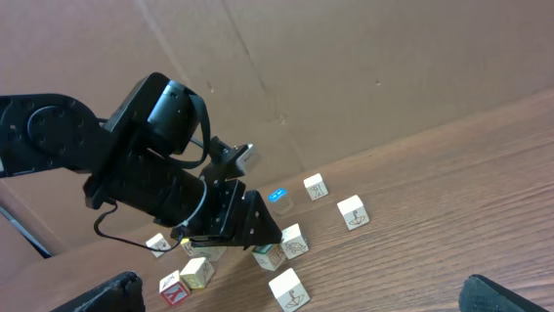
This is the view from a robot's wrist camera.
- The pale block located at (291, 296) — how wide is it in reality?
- Roughly 30 mm.
